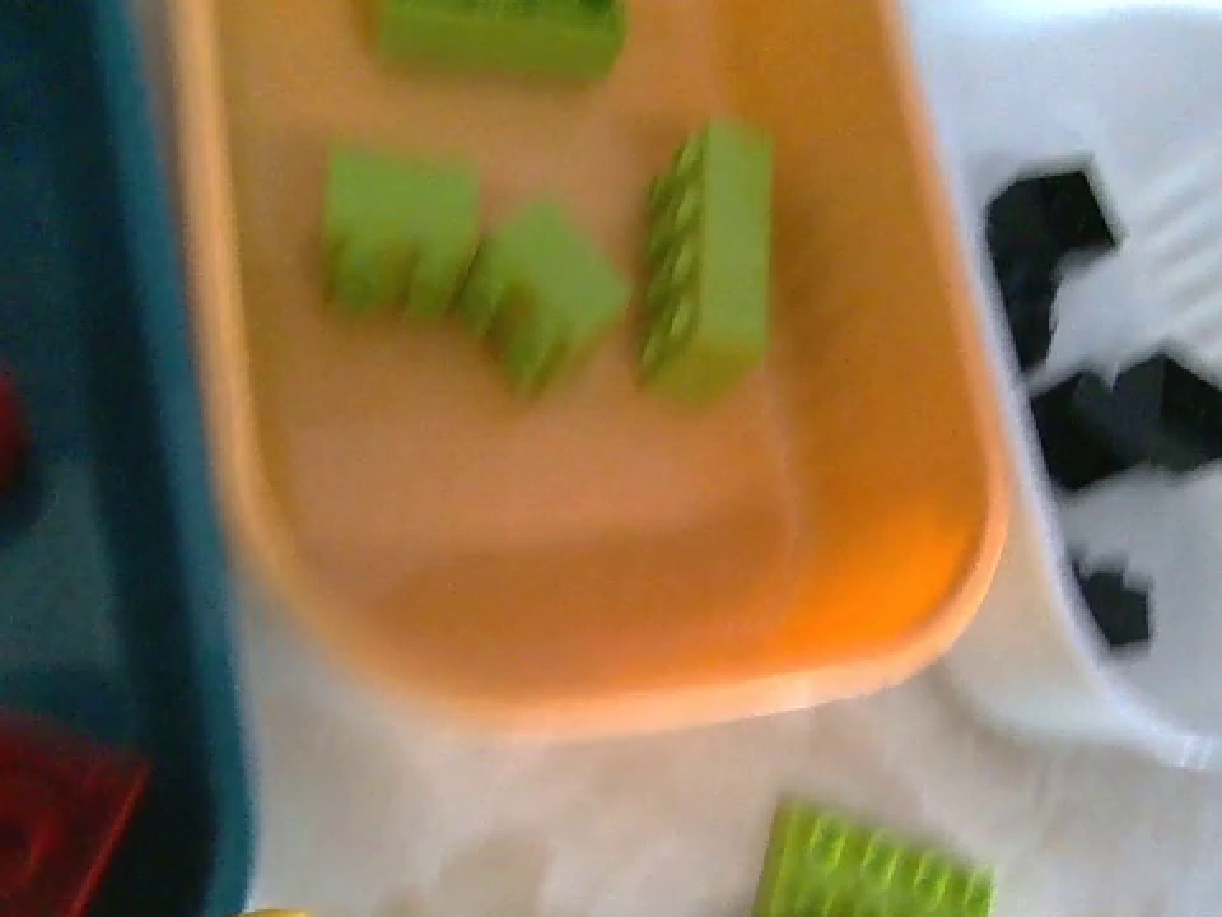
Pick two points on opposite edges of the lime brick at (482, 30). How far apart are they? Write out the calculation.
Physical span ≈ 6.3 cm
Edges: (375, 30), (625, 30)
Span in pixels = 625 - 375 = 250 px
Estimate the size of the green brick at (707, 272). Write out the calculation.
Physical span ≈ 7.0 cm
Edges: (703, 399), (713, 121)
Span in pixels = sqrt((713 - 703)^2 + (399 - 121)^2) = 278 px
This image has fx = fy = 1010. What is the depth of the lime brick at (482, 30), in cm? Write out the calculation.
Depth = focal length * physical span / span in pixels = 1010 * 6.3 / 250 = 25.5 cm
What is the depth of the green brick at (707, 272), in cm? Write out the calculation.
Depth = focal length * physical span / span in pixels = 1010 * 7.0 / 278 = 25.4 cm
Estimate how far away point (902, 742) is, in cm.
27.7
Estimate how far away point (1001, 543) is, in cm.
21.8
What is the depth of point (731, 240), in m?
0.249
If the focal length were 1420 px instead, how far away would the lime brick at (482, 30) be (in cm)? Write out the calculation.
Depth = focal length * physical span / span in pixels = 1420 * 6.3 / 250 = 35.8 cm
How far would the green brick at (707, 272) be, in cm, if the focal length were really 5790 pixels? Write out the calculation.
Depth = focal length * physical span / span in pixels = 5790 * 7.0 / 278 = 145.8 cm
